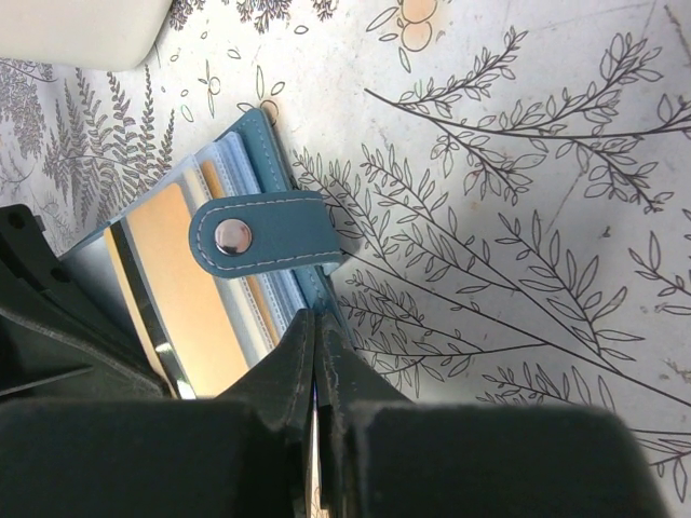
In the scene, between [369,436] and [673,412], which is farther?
[673,412]

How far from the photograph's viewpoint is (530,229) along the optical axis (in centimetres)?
11.1

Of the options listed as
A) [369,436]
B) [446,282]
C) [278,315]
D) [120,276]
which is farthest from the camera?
[120,276]

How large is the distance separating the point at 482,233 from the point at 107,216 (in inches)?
8.04

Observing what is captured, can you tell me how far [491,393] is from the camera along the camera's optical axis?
4.83 inches

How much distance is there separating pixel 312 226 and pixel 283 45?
0.060m

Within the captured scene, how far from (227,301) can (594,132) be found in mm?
119

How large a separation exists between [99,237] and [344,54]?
0.429 feet

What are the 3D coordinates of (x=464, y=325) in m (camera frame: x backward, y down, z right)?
(-0.125, 0.017, 0.031)

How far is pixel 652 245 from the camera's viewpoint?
0.318ft

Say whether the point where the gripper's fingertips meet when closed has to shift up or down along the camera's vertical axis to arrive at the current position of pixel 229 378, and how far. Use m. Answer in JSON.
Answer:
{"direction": "down", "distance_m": 0.024}

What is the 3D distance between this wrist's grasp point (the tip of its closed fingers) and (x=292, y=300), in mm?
11

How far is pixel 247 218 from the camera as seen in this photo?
133 mm

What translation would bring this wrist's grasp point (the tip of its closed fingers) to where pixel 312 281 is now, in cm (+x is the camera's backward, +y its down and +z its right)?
(-0.1, -1.3, -0.2)

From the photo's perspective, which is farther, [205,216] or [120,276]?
[120,276]

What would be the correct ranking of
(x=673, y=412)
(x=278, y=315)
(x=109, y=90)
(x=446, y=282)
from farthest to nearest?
(x=109, y=90) > (x=278, y=315) > (x=446, y=282) > (x=673, y=412)

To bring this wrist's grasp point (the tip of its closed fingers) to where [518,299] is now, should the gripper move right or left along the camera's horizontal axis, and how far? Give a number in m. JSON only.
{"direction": "right", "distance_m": 0.051}

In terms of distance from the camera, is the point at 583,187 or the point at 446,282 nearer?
the point at 583,187

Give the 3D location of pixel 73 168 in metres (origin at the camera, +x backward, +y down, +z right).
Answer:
(-0.261, -0.052, -0.157)

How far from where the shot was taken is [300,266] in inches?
5.40

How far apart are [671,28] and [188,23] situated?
157 millimetres

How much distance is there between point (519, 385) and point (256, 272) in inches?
2.96

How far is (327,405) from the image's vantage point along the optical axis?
7.6 centimetres

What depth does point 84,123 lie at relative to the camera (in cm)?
24.4

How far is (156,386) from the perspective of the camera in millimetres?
186

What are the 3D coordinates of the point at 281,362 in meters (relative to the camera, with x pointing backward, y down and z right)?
(-0.098, 0.022, -0.014)

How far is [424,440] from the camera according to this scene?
0.032 m
